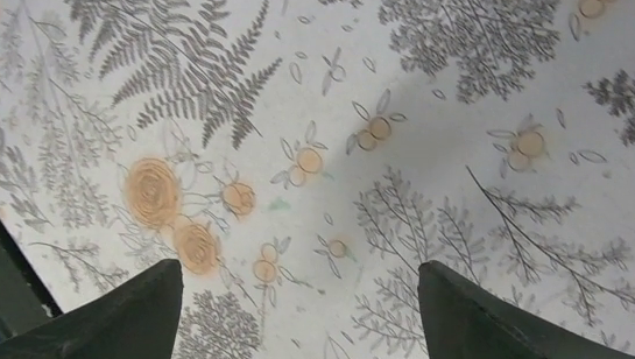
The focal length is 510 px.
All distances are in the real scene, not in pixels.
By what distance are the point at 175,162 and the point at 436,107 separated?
140 millimetres

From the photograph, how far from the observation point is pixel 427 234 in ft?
0.72

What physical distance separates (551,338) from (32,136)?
324 millimetres

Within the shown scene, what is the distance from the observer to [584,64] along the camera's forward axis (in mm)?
191

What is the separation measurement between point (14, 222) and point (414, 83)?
0.28 metres

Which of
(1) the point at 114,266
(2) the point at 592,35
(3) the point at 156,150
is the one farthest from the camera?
(1) the point at 114,266

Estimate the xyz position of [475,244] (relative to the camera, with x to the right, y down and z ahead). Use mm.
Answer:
(66, 27, 210)

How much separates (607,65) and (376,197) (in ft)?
0.33

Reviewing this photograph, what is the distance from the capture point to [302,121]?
23.9cm

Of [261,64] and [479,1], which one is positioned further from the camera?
[261,64]

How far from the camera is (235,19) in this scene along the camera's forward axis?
0.817 feet

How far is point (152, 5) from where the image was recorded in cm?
26.9

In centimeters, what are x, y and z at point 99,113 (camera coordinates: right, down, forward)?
(-12.6, -3.8, 29.0)

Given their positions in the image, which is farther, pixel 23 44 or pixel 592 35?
pixel 23 44

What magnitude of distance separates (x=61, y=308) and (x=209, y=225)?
0.14 m

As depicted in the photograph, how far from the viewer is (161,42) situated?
0.881 feet

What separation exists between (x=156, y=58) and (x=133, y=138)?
0.05m

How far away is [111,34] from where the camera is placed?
0.28m

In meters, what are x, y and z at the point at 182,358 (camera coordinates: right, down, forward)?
(-0.077, 0.102, 0.279)

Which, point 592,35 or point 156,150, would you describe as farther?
point 156,150

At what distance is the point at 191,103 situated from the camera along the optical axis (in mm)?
264

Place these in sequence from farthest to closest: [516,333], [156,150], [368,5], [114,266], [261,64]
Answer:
[114,266] > [156,150] > [261,64] > [368,5] > [516,333]

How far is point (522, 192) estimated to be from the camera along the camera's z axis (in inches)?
7.95
